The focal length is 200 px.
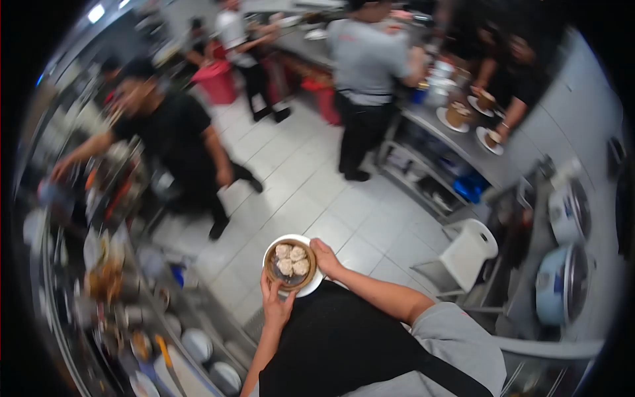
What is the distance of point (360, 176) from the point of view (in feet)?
5.170

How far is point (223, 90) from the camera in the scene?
167.7 centimetres

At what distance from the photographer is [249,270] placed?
1.408 metres

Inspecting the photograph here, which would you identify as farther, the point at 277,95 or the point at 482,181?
the point at 277,95

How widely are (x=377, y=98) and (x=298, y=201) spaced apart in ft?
3.384

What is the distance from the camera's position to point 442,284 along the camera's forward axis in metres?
1.275

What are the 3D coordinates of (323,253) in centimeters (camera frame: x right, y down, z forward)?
(0.5, 12.7, 56.8)

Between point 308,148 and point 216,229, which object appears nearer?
point 216,229

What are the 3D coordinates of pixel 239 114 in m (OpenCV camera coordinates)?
(-0.813, -0.944, 1.740)

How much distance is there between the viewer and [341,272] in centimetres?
53.4

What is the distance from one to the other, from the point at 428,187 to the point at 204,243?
5.989 ft

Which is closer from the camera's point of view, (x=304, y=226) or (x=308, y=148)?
(x=304, y=226)

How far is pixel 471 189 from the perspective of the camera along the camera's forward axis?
98.2 cm

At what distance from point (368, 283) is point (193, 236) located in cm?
148.1

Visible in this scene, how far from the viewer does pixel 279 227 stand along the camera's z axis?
1.605 metres

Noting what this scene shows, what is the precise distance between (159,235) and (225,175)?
1.094 meters

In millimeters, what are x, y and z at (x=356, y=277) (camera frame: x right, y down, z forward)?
(92, 183, 514)

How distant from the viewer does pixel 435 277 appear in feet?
4.295

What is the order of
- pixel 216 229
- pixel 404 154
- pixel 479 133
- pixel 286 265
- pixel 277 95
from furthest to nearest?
pixel 277 95, pixel 216 229, pixel 404 154, pixel 479 133, pixel 286 265

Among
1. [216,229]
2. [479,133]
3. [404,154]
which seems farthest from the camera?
[216,229]

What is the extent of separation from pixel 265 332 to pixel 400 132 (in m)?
1.380

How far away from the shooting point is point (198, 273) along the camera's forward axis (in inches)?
50.82

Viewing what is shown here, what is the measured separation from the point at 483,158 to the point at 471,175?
164mm
